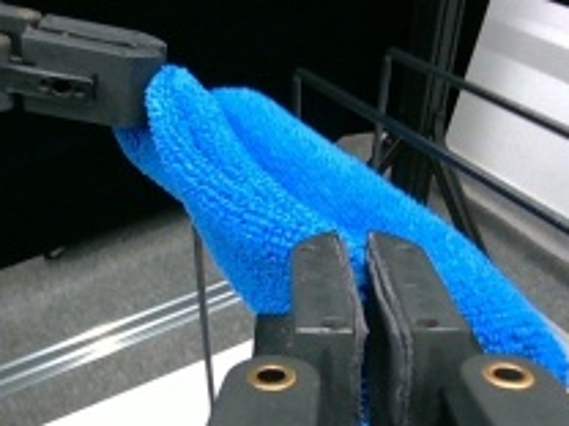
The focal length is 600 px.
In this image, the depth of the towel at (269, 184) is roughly 16 centimetres.
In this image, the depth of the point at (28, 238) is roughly 131 centimetres.
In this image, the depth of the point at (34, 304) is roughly 137 centimetres.
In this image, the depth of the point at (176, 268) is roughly 147 centimetres.
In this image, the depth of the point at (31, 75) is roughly 17 centimetres.
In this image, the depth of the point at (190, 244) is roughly 155 centimetres.
